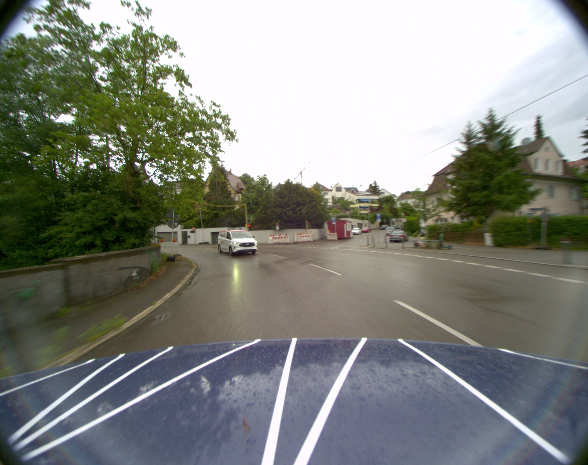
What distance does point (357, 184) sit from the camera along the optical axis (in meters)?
29.7

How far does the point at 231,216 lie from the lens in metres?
36.1

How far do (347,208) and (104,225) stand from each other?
72.9 m

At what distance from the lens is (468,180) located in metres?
20.3

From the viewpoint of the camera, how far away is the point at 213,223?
34.9 m

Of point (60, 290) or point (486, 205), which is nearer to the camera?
point (60, 290)

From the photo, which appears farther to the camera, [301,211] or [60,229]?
[301,211]

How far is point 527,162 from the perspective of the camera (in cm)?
2299

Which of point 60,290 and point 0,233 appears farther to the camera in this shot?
point 0,233

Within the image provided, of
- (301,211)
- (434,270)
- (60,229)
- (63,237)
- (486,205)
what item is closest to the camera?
(434,270)

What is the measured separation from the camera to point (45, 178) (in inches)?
443

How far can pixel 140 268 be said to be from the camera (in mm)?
6582

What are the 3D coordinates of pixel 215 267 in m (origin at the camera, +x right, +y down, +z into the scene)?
(-4.31, 1.76, 11.15)

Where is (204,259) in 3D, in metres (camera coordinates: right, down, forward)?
(-6.32, 1.75, 14.43)

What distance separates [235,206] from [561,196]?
145ft

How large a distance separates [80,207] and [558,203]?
142 ft

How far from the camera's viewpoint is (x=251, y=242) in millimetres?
15575

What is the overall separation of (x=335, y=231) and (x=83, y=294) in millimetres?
30463

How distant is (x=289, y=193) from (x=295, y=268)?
21.5m

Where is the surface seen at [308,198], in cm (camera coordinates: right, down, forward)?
(207, -574, 3242)

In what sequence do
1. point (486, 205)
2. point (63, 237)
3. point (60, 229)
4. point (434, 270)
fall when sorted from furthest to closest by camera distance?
point (486, 205) → point (63, 237) → point (60, 229) → point (434, 270)

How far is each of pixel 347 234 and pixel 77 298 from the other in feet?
104

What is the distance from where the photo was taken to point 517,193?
18090 millimetres
